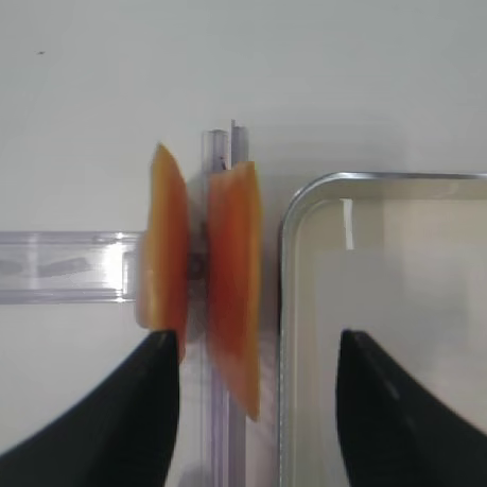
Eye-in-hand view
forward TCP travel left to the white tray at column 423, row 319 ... 0.125 m.
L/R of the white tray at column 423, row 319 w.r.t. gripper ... Right.
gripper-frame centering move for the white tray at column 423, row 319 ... Right: 0.085 m, down: 0.067 m.
